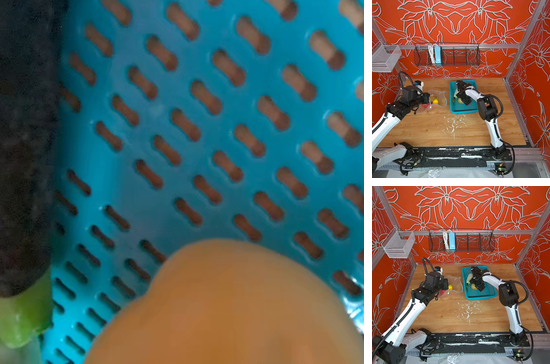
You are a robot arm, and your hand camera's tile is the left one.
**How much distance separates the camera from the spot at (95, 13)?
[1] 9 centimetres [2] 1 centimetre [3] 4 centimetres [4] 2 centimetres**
1

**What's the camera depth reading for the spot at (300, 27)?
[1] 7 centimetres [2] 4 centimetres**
1

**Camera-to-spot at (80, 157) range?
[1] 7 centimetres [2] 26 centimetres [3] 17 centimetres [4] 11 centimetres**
4

